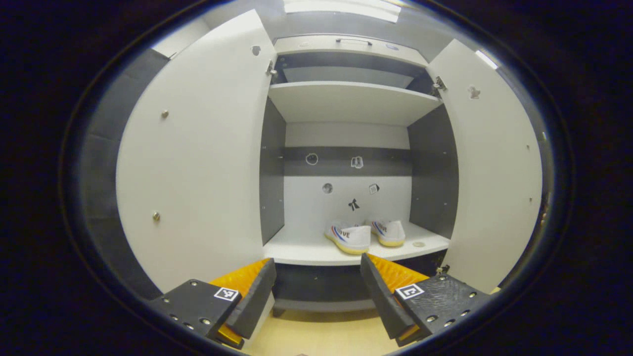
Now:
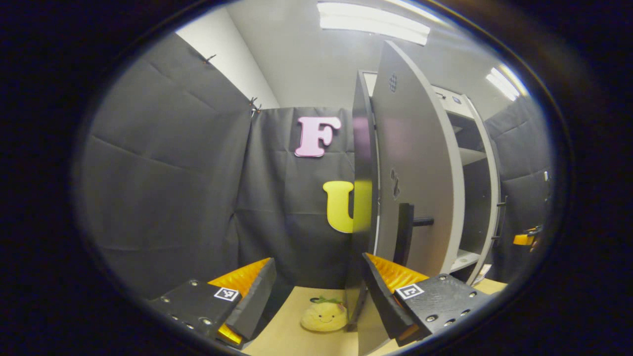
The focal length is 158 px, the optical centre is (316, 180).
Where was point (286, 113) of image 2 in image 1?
hidden
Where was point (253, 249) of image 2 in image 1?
hidden
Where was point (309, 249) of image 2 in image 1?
hidden
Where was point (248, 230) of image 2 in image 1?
hidden
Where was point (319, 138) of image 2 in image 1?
hidden
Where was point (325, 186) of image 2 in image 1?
hidden
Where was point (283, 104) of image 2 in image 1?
hidden
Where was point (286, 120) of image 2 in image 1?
hidden
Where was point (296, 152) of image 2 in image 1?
hidden
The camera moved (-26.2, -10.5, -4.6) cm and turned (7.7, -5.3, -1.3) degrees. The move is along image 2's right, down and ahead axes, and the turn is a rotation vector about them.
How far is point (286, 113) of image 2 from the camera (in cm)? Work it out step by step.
Same point in image 1: hidden, so can't triangulate
Estimated depth ≈ 104.0 cm
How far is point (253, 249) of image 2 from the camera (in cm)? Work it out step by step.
Same point in image 1: hidden, so can't triangulate
Estimated depth ≈ 80.1 cm
